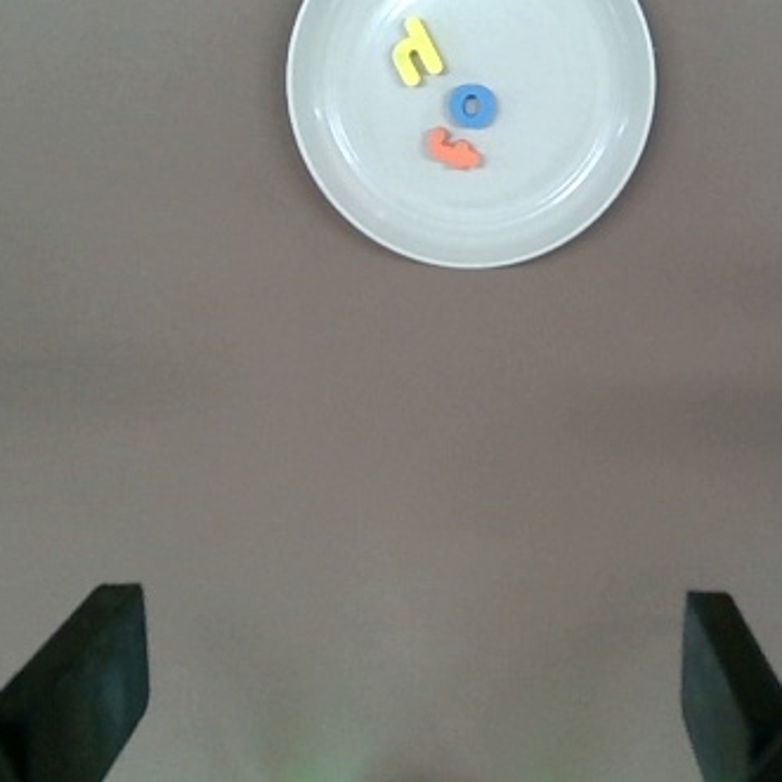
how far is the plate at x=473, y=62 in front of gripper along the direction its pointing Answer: 361mm
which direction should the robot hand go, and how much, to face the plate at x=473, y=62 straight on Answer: right 9mm / up 138mm
